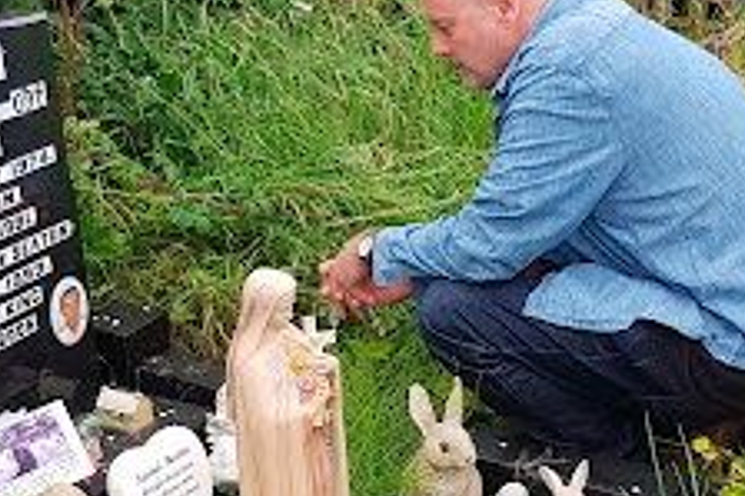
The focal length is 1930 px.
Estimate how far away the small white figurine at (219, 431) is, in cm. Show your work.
Edges: (220, 386), (230, 490)
Actual size ≈ 22.9 cm
Size in pixels = √((230 − 220)² + (490 − 386)²) = 104 px
Distance = focal length × actual size ÷ size in pixels = 1930 × 22.9 ÷ 104 = 425.0 cm
